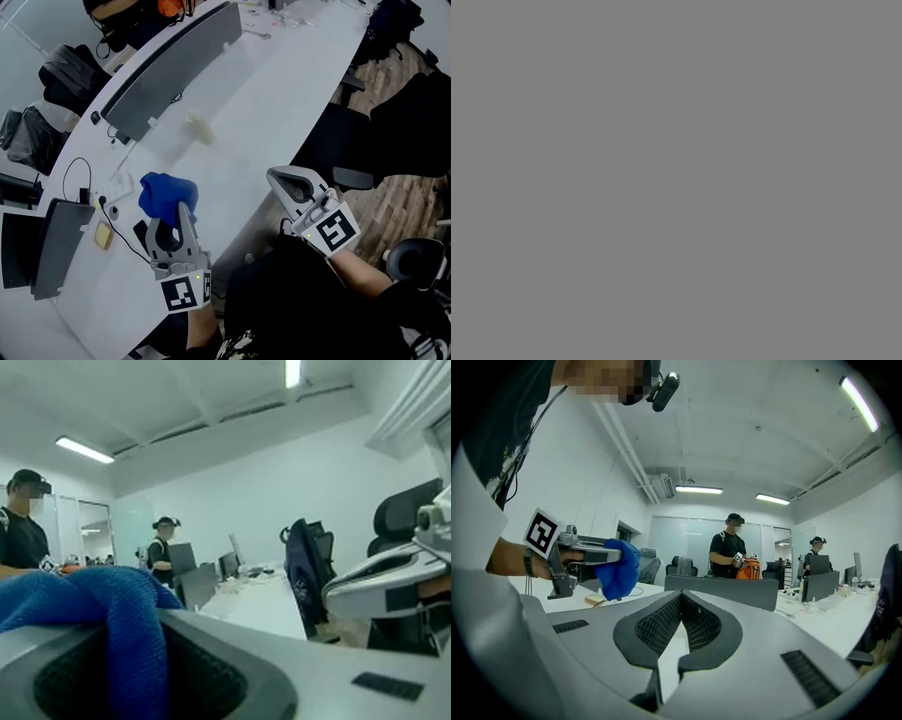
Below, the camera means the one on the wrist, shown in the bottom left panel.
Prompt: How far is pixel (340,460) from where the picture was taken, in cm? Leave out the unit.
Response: 387.8

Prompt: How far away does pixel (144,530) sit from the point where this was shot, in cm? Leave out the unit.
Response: 422.2

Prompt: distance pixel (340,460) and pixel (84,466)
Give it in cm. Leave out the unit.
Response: 438.3

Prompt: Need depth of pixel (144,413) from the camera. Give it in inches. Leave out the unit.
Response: 131.9

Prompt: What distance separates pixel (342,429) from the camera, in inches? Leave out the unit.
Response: 151.9

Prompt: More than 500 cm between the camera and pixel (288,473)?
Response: no

